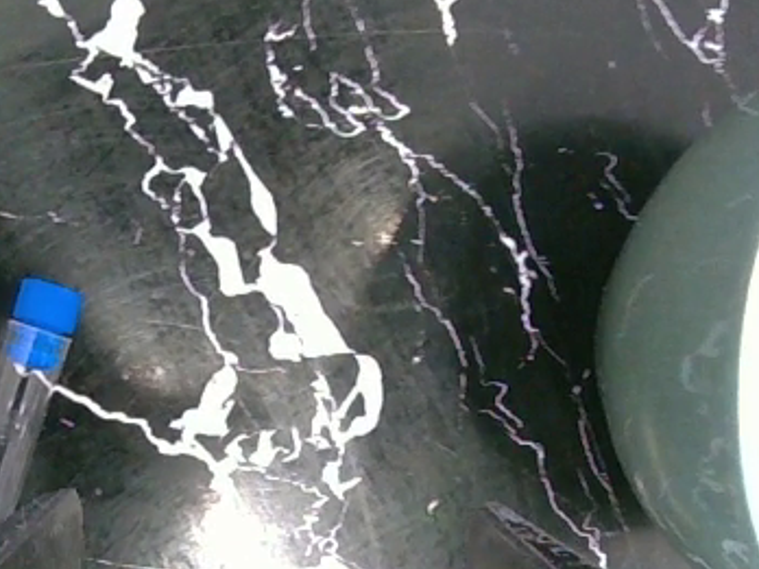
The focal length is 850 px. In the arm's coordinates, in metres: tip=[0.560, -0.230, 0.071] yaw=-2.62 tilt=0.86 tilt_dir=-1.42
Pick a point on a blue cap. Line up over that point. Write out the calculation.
Blue cap: at (46, 304)
Going straight down, the gripper lands at: (190, 474)
Error right in the picture ≈ -0.033 m
Error up in the picture ≈ 0.039 m
Picture right, in the arm's axes = (cos(yaw), sin(yaw)) = (cos(-2.62), sin(-2.62)) = (-0.867, -0.498)
Picture up, in the arm's axes = (-sin(yaw), cos(yaw)) = (0.498, -0.867)
Move = error right × picture right + error up × picture up = -0.033 × (-0.867, -0.498) + 0.039 × (0.498, -0.867) = (0.048, -0.017) m
Goal = tip + move = (0.560, -0.230) + (0.048, -0.017) = (0.608, -0.247) m
Distance to move = √(0.048² + (-0.017)²) = 0.051 m
Lined up before moving (within 0.02 m)? 0.051 ≥ 0.02, so no
